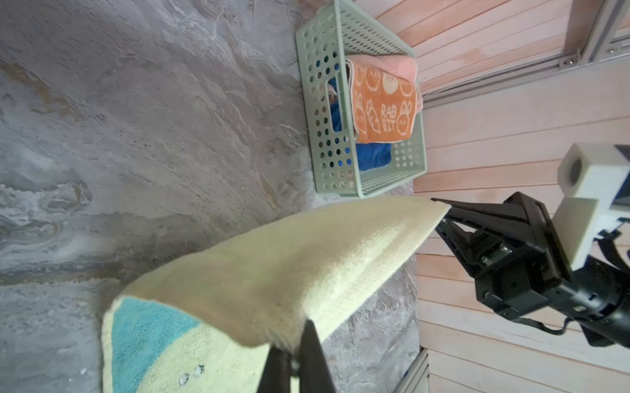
Q: How far off is point (x=270, y=80) from whoever took this picture?
A: about 0.328 meters
Q: Say the depth of point (x=128, y=360).
A: about 0.189 meters
Q: How far off is point (x=586, y=269) from point (x=54, y=290)?
A: about 0.413 meters
Q: What distance is point (x=586, y=269) from the camera at?
A: about 0.229 meters
Q: Is the camera closer to point (x=424, y=100) than to point (x=146, y=201)? True or false?
A: false
Q: How far from the camera would you say point (x=503, y=350) is?
A: about 0.720 meters
Q: What is the depth value of point (x=54, y=290)?
A: about 0.159 meters
Q: Please estimate how far point (x=270, y=80) lies from point (x=503, y=350).
A: about 0.871 meters
